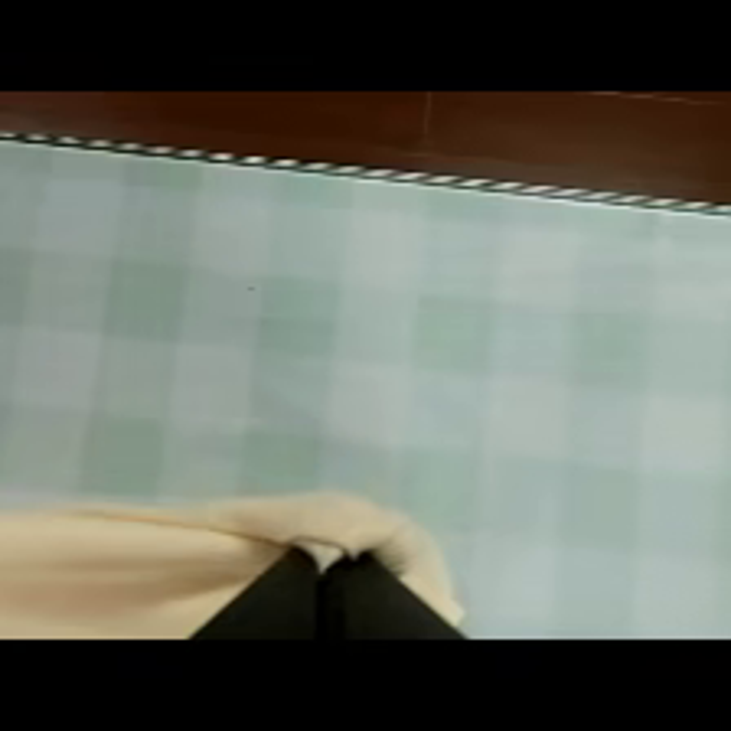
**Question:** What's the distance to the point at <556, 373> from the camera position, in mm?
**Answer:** Estimated at 392 millimetres.

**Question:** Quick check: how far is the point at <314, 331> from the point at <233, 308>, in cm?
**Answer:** It comes to 4.5 centimetres.

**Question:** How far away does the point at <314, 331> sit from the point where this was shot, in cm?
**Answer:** It's 39.4 centimetres away.

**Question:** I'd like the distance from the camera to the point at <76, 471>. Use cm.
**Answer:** 38.0 centimetres, roughly.

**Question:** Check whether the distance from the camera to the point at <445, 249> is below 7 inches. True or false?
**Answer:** False

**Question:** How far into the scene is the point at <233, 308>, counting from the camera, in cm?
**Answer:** It's 39.5 centimetres away.

